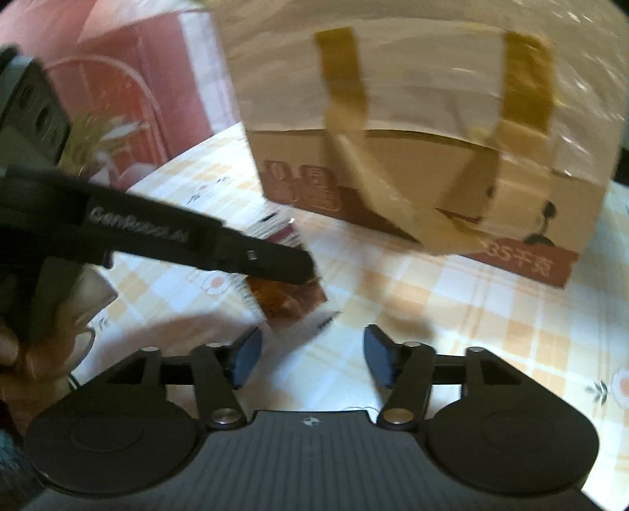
distance camera point (420, 187)
(in m) Leave out the unit. 0.180
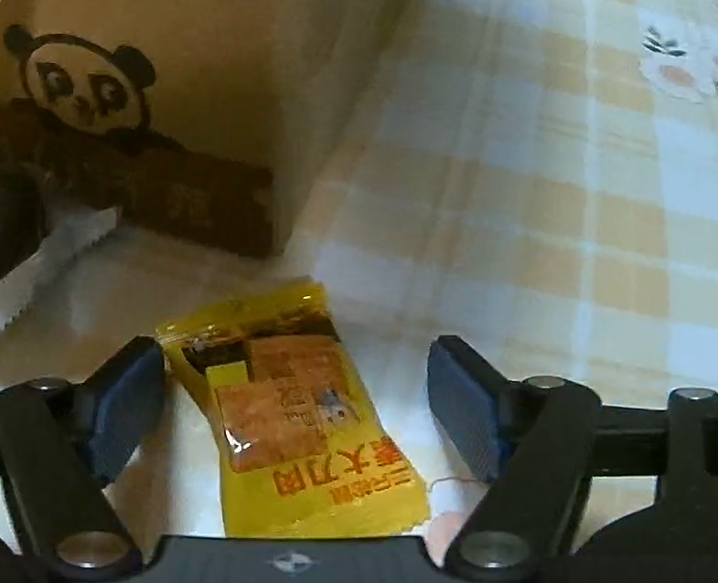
distance camera point (375, 413)
(in m) Leave out the unit. 0.159
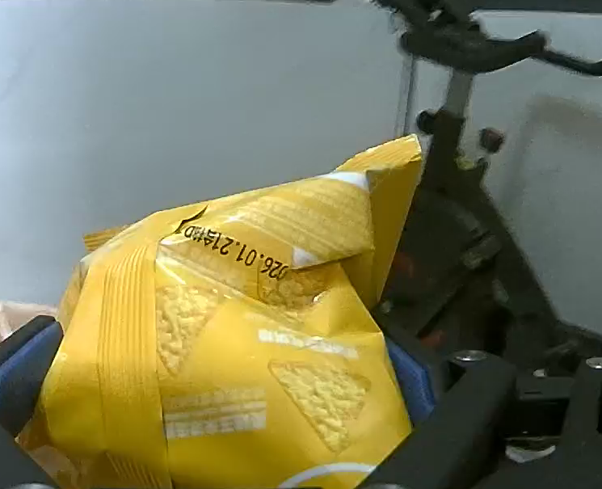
distance camera point (44, 260)
(in m) Leave out the unit. 1.161
